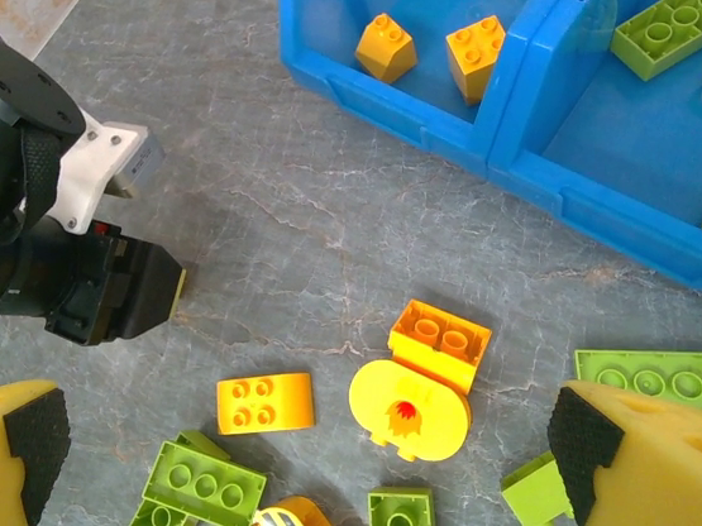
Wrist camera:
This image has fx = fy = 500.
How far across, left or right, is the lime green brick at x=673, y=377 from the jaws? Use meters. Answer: For the lime green brick at x=673, y=377: 0.180 m right.
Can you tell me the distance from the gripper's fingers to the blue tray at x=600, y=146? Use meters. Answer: About 0.277 m.
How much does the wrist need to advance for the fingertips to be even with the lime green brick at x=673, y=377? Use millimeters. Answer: Around 113 mm forward.
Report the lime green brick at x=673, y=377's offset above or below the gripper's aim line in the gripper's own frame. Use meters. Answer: The TCP, moving up or down in the end effector's frame to center on the lime green brick at x=673, y=377, needs to go 0.103 m down.
